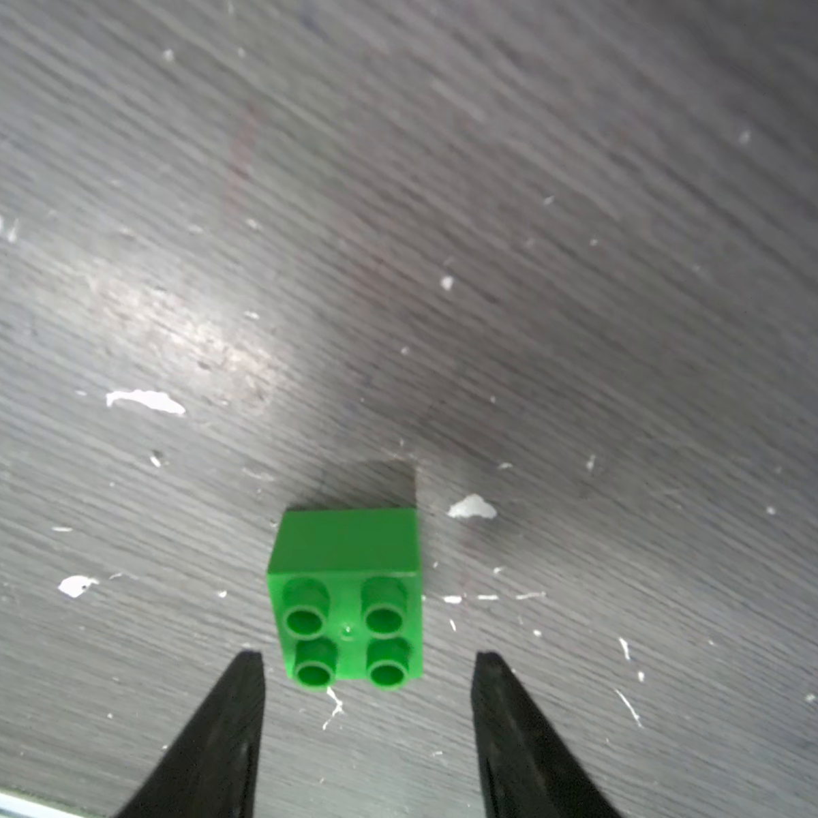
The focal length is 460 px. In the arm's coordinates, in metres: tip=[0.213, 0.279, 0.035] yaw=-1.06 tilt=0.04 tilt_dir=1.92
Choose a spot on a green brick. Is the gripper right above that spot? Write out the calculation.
Green brick: at (345, 557)
Spot straight below the gripper: (386, 666)
Offset right in the picture ≈ -0.009 m
Offset up in the picture ≈ 0.021 m
Picture right, in the arm's axes = (cos(yaw), sin(yaw)) = (cos(-1.06), sin(-1.06)) = (0.489, -0.872)
Picture up, in the arm's axes = (-sin(yaw), cos(yaw)) = (0.872, 0.489)
Move = offset right × picture right + offset up × picture up = -0.009 × (0.489, -0.872) + 0.021 × (0.872, 0.489) = (0.014, 0.018) m
New position = tip + move = (0.213, 0.279) + (0.014, 0.018) = (0.227, 0.297) m
Distance to move = √(0.014² + 0.018²) = 0.023 m
Lined up (within 0.02 m)? 0.023 ≥ 0.02, so no
